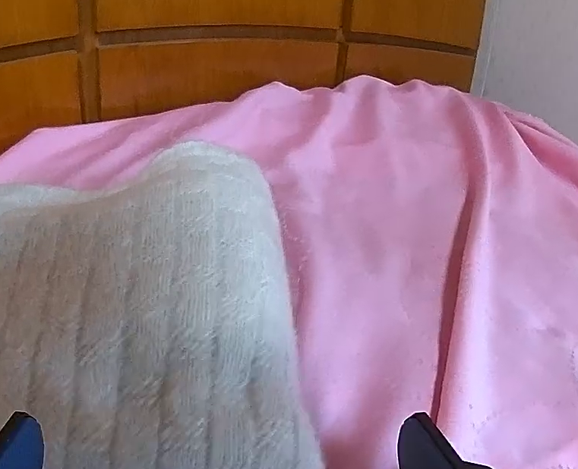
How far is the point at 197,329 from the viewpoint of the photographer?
18.1cm

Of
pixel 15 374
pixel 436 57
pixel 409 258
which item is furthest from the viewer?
pixel 436 57

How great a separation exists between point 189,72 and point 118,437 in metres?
0.505

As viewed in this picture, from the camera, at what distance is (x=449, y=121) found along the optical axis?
0.623 meters

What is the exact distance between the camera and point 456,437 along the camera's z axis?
0.739 ft

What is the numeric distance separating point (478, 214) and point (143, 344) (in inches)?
13.51

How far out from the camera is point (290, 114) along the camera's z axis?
55.7cm

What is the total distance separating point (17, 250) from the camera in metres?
0.216

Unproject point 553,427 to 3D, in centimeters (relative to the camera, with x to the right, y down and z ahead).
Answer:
(17.4, 11.4, 24.6)

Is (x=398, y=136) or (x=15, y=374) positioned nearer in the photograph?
(x=15, y=374)

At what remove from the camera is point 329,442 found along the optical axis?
0.720 ft

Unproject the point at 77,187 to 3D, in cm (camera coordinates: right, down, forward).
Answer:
(-19.0, -4.7, 39.5)

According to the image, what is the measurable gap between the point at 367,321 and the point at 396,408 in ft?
0.234

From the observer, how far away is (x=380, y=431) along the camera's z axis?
227 millimetres

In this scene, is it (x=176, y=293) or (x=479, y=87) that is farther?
(x=479, y=87)

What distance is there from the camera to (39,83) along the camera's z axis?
0.459 meters

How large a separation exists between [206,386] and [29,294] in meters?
0.095

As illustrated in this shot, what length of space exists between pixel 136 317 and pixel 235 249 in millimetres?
61

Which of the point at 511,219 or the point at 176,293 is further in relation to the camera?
the point at 511,219

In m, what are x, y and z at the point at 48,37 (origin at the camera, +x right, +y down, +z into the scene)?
(-0.254, -0.229, 0.437)

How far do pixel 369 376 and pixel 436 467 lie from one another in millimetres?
177

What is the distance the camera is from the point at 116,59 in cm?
49.7

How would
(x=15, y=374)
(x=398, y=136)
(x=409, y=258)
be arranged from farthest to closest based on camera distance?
(x=398, y=136) > (x=409, y=258) > (x=15, y=374)
